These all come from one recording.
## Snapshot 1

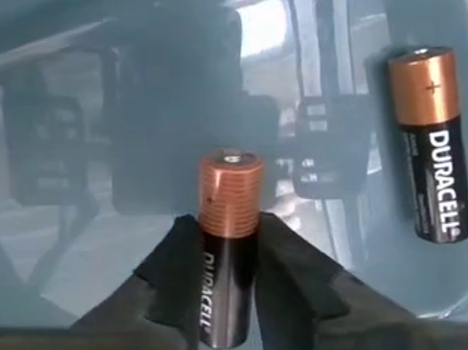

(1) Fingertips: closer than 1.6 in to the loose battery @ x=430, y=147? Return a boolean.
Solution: false
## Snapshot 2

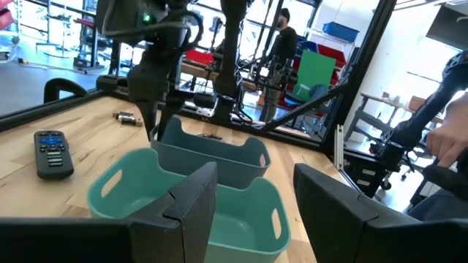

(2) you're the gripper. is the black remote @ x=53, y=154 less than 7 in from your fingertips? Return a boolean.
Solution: false
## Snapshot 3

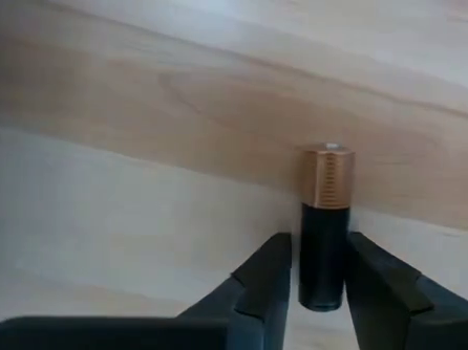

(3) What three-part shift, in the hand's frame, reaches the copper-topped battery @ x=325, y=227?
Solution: Move 0.1 in right, 0.6 in up and 0.6 in back.
